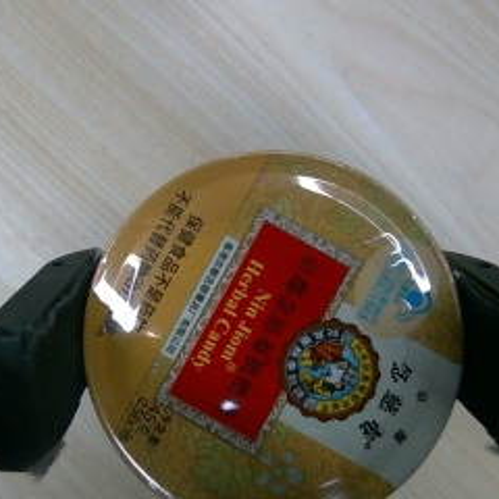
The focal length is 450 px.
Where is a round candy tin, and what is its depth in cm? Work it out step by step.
Pixel: (273, 337)
Endpoints: (86, 325), (460, 325)
Apparent size = 460 - 86 = 374 px
Actual size: about 6.1 cm
Distance = focal length * actual size / apparent size = 450 * 6.1 / 374 = 7.3 cm
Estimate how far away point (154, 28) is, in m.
0.154
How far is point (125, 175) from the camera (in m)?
0.152
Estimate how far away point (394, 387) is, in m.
0.072
